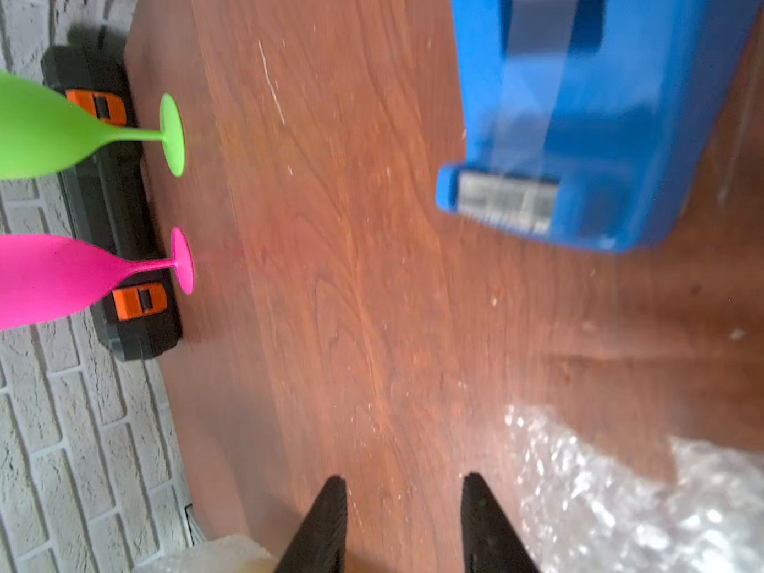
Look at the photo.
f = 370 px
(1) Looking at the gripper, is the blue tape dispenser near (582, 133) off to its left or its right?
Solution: right
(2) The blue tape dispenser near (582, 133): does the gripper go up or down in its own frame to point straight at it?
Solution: up
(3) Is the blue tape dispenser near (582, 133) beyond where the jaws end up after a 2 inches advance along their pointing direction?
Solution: nope
